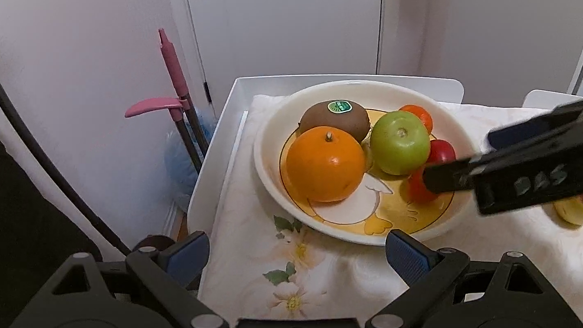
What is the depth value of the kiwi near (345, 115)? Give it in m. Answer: ~0.261 m.
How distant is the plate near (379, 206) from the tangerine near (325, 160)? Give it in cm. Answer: ~6.3 cm.
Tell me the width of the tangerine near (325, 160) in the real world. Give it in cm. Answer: ~5.9 cm.
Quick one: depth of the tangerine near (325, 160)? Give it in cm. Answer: ~21.1 cm.
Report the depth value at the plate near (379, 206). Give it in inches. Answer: ~9.2 in.
